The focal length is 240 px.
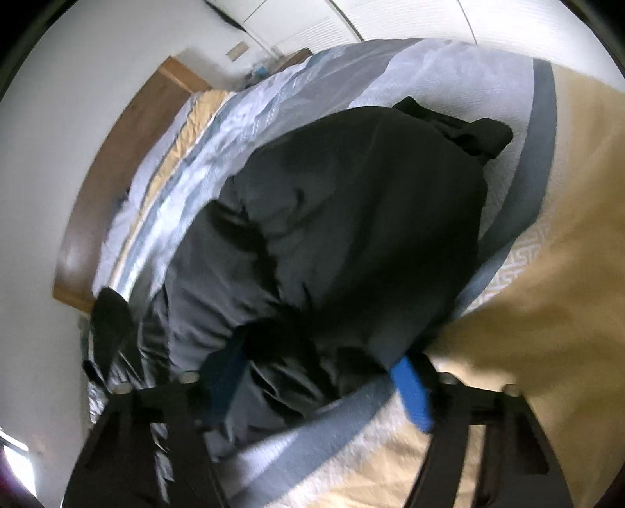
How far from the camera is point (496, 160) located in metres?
0.113

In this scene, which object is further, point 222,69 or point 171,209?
point 222,69

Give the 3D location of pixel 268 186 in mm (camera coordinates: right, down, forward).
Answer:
(-24, -38, 112)

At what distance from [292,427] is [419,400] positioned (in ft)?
0.326

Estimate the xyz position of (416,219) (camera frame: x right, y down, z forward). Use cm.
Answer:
(4.0, -1.8, 9.2)

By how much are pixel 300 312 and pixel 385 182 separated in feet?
0.221

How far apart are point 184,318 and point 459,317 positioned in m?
0.152

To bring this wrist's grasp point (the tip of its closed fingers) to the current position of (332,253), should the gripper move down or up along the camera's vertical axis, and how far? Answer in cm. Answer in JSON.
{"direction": "up", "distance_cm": 4.1}

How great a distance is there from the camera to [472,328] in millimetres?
97

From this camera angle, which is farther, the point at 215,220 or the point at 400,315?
the point at 215,220

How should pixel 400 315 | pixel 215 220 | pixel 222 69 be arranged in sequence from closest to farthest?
1. pixel 400 315
2. pixel 215 220
3. pixel 222 69

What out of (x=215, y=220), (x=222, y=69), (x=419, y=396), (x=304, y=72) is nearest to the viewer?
(x=419, y=396)

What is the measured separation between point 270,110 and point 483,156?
0.405m

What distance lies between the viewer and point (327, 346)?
101 mm

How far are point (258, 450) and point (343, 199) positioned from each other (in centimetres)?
17.4

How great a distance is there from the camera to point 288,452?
12.3 cm

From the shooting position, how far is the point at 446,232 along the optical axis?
0.293 feet

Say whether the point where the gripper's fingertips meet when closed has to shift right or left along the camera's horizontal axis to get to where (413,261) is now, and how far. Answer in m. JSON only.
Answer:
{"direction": "right", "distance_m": 0.037}

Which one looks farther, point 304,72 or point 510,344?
point 304,72

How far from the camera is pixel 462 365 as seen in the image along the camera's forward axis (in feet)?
0.304

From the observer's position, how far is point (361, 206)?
0.315ft

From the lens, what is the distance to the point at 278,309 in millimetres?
106

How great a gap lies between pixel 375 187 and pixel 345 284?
42 millimetres

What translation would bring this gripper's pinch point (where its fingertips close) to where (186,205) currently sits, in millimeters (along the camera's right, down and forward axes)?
(-278, -162, 314)

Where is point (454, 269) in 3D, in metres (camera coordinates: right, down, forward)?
(0.056, 0.002, 0.088)

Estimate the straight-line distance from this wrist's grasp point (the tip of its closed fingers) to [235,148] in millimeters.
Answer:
399

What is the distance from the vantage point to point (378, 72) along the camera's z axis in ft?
0.789
